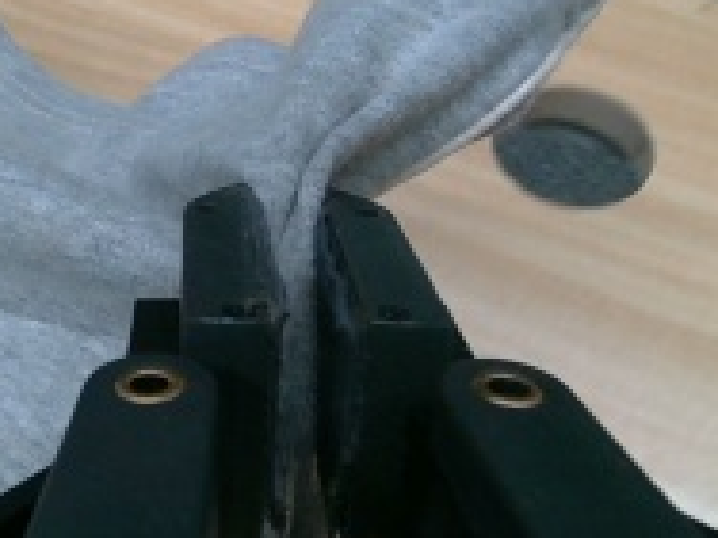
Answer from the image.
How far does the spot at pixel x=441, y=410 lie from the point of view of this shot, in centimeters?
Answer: 7.4 cm
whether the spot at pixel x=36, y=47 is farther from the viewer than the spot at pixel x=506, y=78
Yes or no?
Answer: yes
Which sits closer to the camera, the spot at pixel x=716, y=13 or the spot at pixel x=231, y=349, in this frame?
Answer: the spot at pixel x=231, y=349
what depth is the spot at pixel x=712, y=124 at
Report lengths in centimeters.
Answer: 28.9 cm
